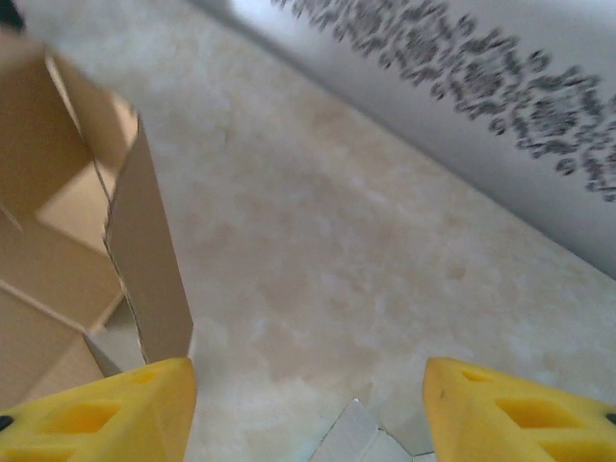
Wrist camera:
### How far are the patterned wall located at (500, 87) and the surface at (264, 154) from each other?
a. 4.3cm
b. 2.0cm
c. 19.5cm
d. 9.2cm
c. 19.5cm

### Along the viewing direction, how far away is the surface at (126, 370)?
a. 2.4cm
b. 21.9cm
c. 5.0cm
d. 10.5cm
b. 21.9cm

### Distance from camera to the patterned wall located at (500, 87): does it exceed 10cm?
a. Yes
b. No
a. Yes

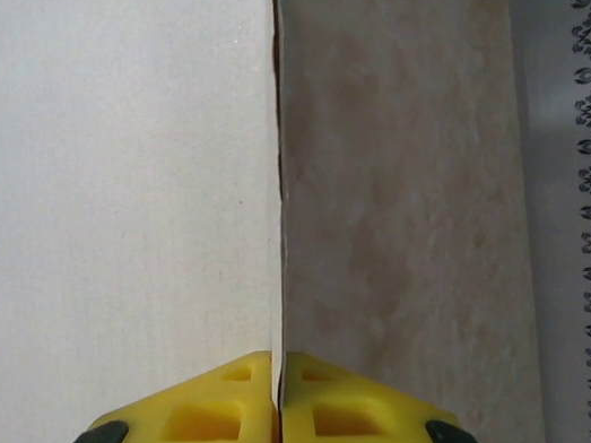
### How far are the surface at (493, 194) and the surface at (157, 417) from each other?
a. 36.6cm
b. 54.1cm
a. 36.6cm

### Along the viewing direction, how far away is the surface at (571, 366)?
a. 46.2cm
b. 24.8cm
a. 46.2cm

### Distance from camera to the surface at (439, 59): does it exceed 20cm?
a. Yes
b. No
a. Yes

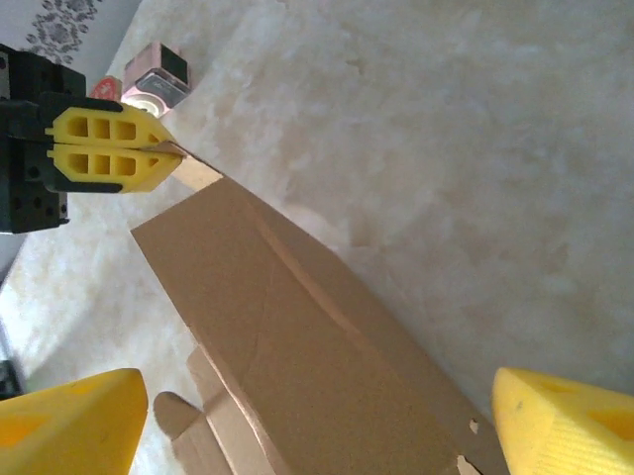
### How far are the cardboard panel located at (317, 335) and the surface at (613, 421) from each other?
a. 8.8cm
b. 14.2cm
a. 8.8cm

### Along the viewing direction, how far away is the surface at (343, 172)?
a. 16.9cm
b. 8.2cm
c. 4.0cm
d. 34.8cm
d. 34.8cm

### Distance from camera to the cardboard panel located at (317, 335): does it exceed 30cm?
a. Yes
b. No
b. No

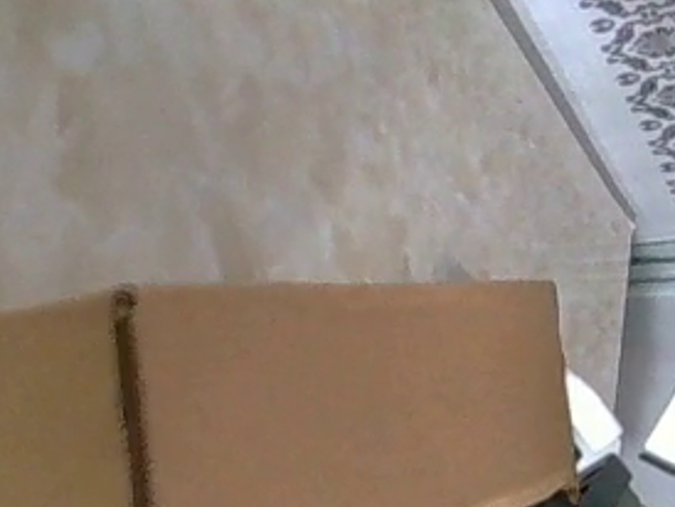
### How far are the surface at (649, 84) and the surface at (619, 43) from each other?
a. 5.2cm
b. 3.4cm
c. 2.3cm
a. 5.2cm

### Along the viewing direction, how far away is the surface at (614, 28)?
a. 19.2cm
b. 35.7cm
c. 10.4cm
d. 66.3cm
d. 66.3cm

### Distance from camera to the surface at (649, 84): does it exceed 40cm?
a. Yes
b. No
a. Yes

